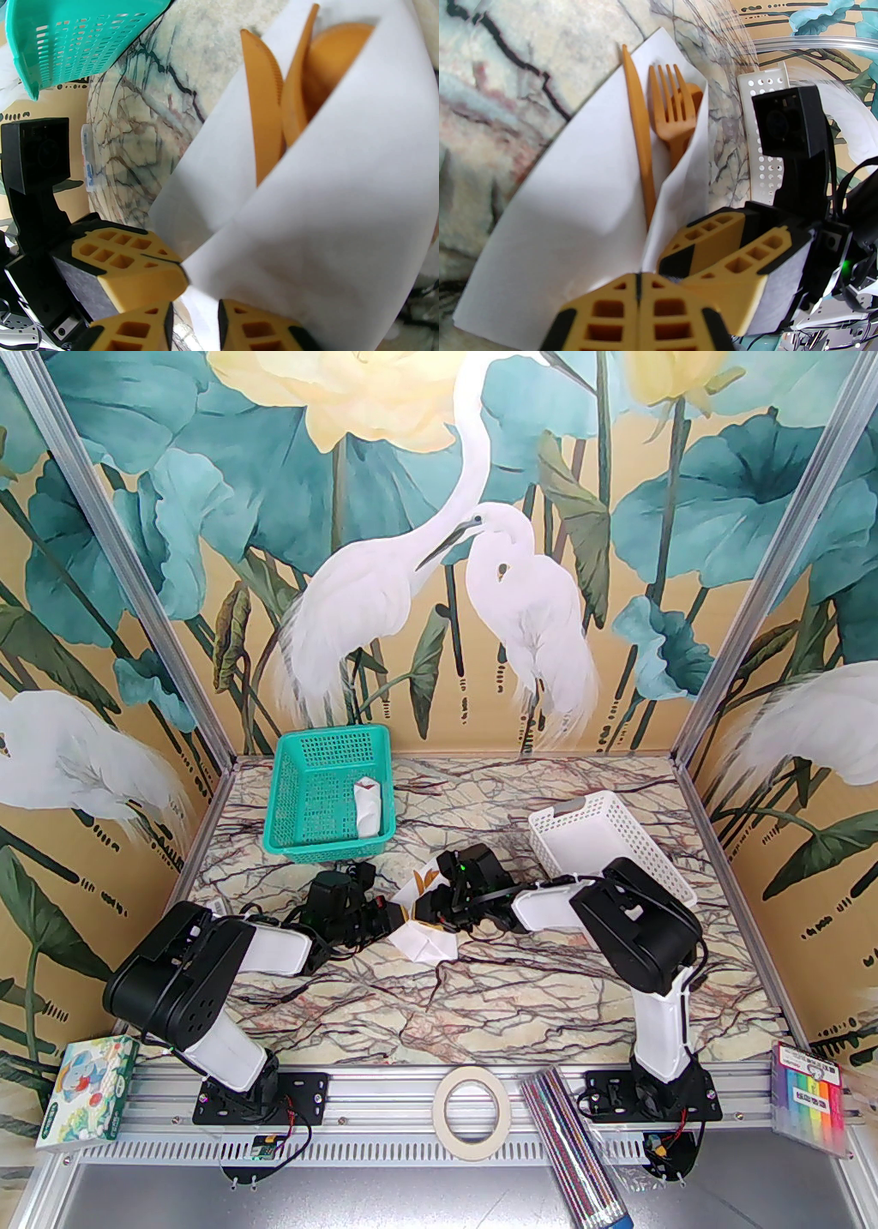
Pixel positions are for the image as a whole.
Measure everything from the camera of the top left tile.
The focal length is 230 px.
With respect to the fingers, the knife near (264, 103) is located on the right.
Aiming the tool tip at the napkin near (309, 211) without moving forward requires 1 inch right and 2 inches up.
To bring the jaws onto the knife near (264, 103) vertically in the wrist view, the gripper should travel 3 inches up.
